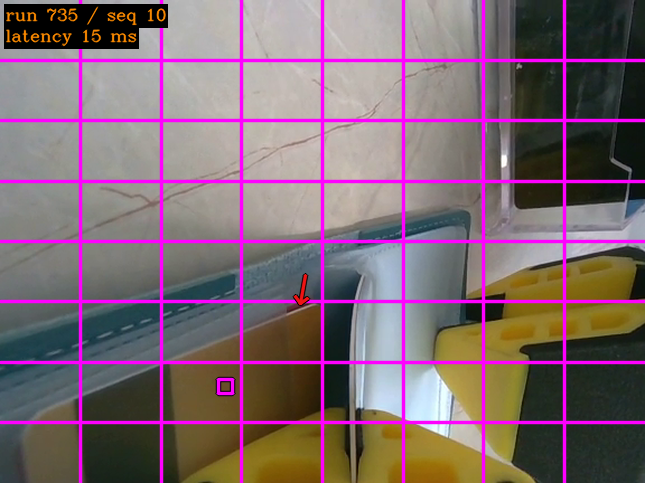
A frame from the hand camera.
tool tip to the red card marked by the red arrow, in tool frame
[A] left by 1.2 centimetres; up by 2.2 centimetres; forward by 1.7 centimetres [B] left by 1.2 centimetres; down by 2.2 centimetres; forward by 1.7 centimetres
[A] left by 1.2 centimetres; up by 2.2 centimetres; forward by 1.7 centimetres
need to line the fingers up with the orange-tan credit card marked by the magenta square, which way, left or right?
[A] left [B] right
[A] left
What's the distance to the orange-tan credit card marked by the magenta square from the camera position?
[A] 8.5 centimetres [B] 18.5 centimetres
[A] 8.5 centimetres
